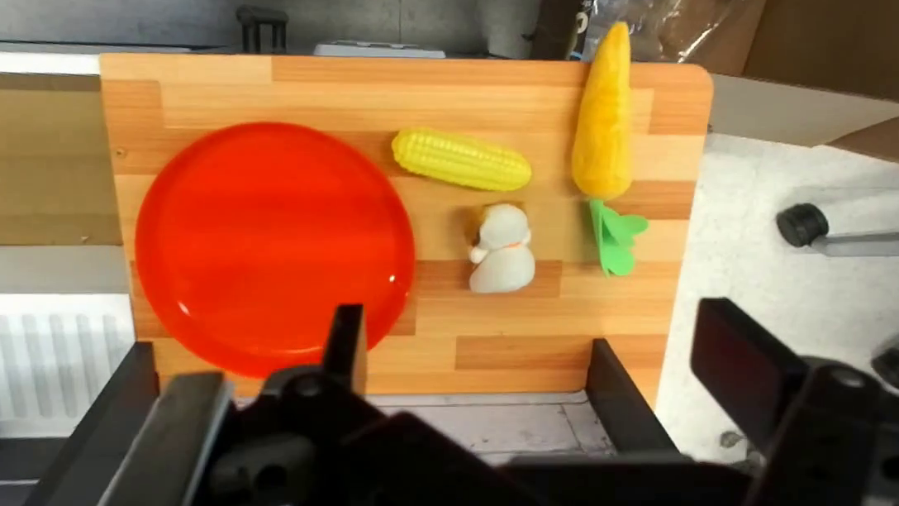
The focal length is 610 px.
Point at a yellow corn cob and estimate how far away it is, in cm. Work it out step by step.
Location: (460, 159)
Edges: (391, 143), (530, 178)
Apparent size = √((530 − 391)² + (178 − 143)²) = 143 px
True size ≈ 9.2 cm
Distance from the camera = focal length × true size ÷ apparent size = 610 × 9.2 ÷ 143 = 39.2 cm
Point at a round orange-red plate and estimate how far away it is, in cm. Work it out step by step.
Location: (274, 246)
Edges: (140, 281), (405, 209)
Apparent size = √((405 − 140)² + (281 − 209)²) = 275 px
True size ≈ 18.0 cm
Distance from the camera = focal length × true size ÷ apparent size = 610 × 18.0 ÷ 275 = 39.9 cm
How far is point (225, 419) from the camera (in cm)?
10.4
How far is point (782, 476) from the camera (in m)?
0.08
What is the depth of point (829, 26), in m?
0.72
